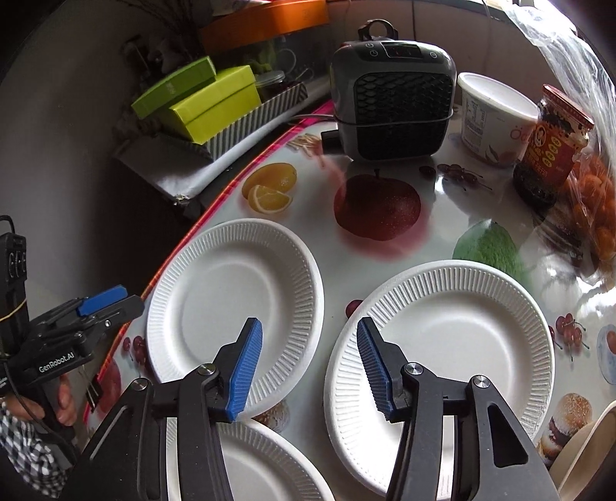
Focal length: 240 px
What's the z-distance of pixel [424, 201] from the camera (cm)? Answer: Its depth is about 20.2 centimetres.
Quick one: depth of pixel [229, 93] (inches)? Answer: Roughly 11.8 inches.
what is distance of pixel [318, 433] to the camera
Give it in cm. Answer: Roughly 13.2 centimetres from the viewpoint.
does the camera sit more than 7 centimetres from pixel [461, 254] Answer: Yes
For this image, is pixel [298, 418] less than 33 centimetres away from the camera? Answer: Yes
